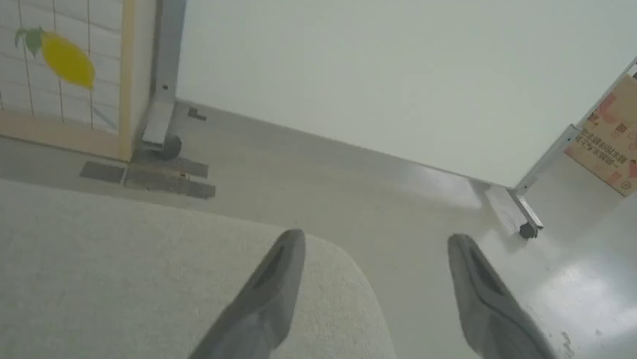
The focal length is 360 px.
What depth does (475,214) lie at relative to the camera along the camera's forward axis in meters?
1.182

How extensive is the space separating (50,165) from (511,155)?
3.862 feet

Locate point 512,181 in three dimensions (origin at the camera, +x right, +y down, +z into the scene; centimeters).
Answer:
(67.3, 0.4, 118.7)

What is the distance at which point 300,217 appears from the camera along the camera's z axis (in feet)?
2.799

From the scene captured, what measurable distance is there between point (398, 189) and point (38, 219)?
0.959 m

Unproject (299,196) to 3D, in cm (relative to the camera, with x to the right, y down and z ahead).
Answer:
(-4.3, 4.2, 90.7)

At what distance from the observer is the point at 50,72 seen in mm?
664

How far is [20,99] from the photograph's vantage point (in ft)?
2.270

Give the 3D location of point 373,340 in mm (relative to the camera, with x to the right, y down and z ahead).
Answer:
(48, 139, 301)

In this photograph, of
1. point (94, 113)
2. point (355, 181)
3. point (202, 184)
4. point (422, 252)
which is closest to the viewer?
point (94, 113)

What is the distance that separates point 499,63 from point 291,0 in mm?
537

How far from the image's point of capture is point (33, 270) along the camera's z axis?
0.789 ft

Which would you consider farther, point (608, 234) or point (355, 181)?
point (608, 234)

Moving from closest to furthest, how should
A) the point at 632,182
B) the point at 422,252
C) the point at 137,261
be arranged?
the point at 137,261
the point at 422,252
the point at 632,182

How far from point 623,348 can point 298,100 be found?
1.217 metres

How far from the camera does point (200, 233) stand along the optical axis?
316mm

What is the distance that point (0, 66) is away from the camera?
2.138 ft

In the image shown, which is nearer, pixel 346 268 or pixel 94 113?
pixel 346 268

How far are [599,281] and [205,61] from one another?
4.781 ft

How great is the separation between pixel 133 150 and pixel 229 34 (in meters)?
0.316

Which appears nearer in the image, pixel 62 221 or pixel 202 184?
pixel 62 221

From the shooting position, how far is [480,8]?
814mm

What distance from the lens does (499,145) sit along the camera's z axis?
108.1 cm
